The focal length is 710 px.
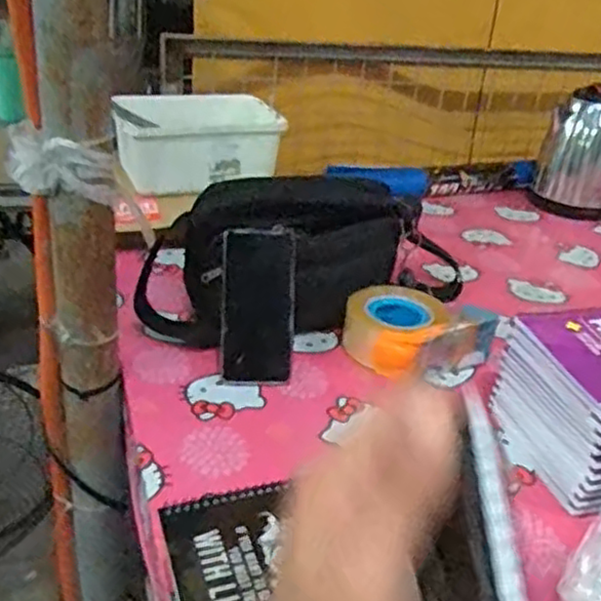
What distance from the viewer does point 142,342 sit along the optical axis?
0.815m

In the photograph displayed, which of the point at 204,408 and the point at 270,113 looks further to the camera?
the point at 270,113

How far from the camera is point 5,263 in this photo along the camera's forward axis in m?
1.667

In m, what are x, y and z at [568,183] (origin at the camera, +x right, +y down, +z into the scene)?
(0.485, -0.212, 1.282)

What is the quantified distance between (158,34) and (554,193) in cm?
75.8

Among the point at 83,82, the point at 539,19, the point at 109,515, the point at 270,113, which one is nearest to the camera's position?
the point at 83,82

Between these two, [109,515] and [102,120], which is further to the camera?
[109,515]

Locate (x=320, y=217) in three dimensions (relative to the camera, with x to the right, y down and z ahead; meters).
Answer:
(0.023, -0.095, 0.820)

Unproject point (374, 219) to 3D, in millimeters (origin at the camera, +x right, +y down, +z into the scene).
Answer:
(87, -94, 836)

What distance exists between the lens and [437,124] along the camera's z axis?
1.426 metres

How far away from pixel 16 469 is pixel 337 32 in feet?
3.330

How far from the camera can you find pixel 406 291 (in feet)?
2.802

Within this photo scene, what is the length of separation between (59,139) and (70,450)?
33.5 cm

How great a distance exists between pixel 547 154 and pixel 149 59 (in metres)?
0.728

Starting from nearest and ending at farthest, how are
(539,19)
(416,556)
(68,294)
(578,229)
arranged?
(416,556) → (68,294) → (578,229) → (539,19)

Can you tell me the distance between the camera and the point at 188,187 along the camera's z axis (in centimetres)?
102.2

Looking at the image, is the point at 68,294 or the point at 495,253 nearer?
the point at 68,294

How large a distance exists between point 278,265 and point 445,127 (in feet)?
2.638

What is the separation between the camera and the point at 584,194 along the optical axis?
1276mm

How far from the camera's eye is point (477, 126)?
1.462 m

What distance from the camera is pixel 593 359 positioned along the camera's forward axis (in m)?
0.656

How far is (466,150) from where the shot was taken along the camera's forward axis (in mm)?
1480

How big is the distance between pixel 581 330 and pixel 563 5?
1065 millimetres
